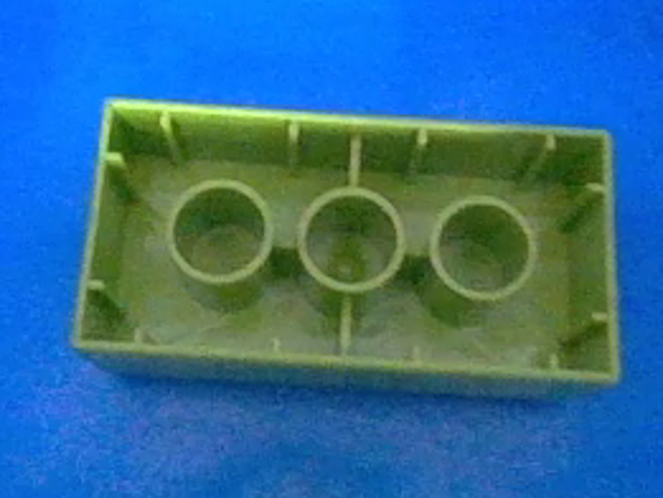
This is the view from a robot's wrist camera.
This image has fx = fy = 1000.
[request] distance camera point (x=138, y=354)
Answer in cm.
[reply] 12.1
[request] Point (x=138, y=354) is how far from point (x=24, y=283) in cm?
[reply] 2.8
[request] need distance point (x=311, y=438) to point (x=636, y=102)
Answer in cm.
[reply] 6.9
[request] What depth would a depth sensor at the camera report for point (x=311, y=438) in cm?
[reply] 13.5
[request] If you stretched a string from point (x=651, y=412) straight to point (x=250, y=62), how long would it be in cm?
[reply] 7.6
